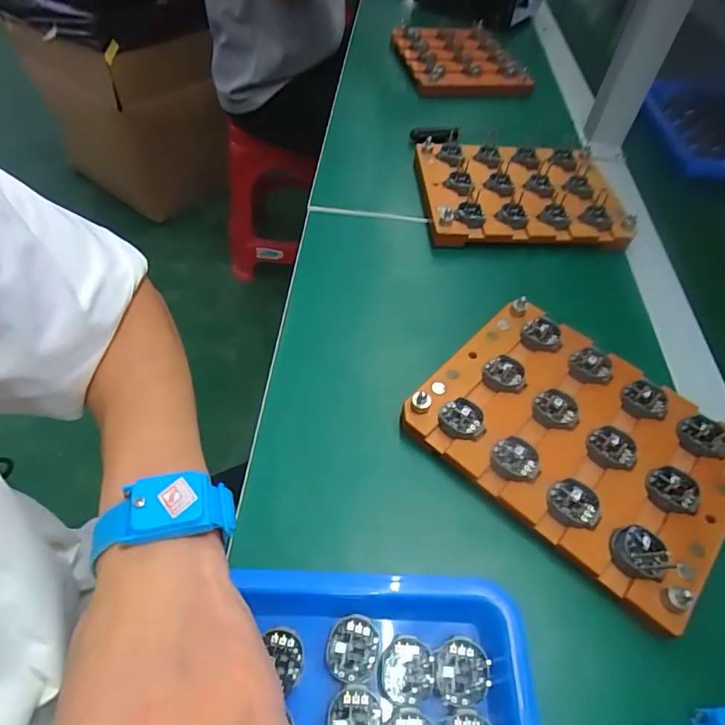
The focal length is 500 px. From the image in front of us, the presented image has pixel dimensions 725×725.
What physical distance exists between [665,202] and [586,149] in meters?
0.145

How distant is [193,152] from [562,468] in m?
1.509

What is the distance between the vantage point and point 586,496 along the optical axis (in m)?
0.287

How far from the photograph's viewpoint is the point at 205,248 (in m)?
1.720

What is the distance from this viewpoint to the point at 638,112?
1.783 ft

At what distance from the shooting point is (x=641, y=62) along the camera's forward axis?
509mm

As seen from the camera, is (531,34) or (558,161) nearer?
(558,161)

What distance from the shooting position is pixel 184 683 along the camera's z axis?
6.66 inches

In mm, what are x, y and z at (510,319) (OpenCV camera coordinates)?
(112, -33, 376)

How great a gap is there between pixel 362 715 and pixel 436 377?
19.6cm

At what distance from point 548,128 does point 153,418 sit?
589mm

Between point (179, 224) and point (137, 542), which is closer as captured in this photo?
point (137, 542)

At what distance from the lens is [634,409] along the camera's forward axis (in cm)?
33.2

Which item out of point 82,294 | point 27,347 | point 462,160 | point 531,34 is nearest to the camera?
point 27,347

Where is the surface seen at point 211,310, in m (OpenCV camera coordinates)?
(-0.493, -0.168, 1.611)

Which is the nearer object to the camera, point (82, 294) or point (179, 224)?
point (82, 294)

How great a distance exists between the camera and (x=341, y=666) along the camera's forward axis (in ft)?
0.772

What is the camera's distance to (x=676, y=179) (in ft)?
1.871

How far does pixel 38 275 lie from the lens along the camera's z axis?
254mm

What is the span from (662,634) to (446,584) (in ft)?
0.391

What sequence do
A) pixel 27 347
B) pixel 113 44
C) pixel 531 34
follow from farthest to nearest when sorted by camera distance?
pixel 113 44
pixel 531 34
pixel 27 347

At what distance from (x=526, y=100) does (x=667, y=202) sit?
0.218 m

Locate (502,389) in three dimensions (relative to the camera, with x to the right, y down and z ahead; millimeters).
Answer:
(94, 18, 335)
